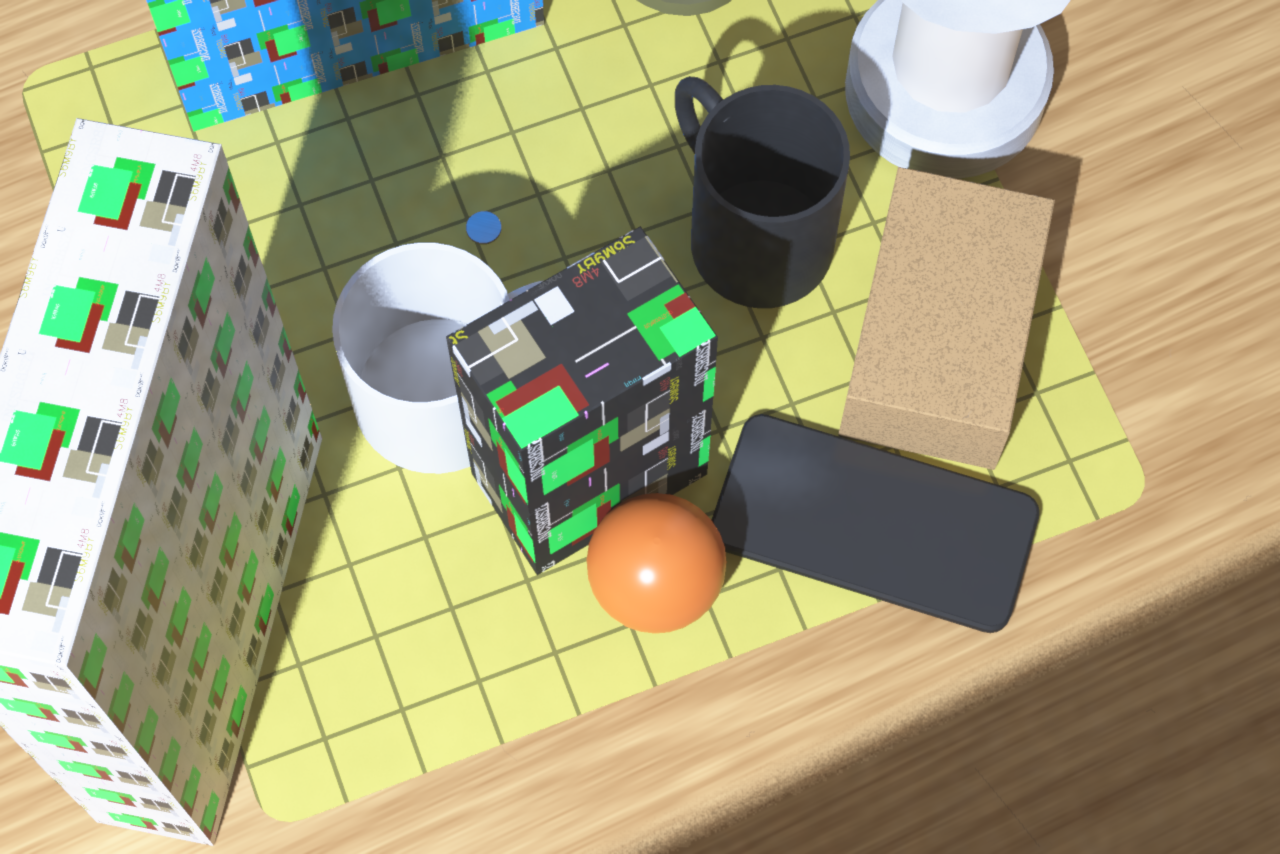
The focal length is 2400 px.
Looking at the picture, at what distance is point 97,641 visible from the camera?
2.858 feet

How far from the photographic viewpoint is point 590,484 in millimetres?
1106

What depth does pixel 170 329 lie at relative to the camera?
89.0 cm

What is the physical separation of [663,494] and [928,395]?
0.449ft

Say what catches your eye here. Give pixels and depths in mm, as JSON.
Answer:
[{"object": "mug", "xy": [767, 176], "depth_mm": 1248}, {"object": "coin", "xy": [483, 227], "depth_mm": 1245}]

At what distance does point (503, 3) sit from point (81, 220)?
16.10 inches

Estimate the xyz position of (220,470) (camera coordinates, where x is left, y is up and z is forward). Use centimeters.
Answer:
(17.6, -1.8, 100.7)

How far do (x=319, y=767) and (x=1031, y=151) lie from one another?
487 millimetres

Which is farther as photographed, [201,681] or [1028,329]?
[1028,329]

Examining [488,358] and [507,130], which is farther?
[507,130]

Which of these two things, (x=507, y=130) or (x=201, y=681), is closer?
(x=201, y=681)

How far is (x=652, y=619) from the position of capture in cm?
112.4

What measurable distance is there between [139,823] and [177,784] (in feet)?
0.293

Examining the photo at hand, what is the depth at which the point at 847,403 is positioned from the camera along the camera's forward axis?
116.3 cm

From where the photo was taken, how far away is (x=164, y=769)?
1.007m

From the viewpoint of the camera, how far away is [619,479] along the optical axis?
1124 millimetres

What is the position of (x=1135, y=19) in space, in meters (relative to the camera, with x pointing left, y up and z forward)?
(-0.267, 0.219, 1.293)

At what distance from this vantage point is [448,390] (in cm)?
121.0
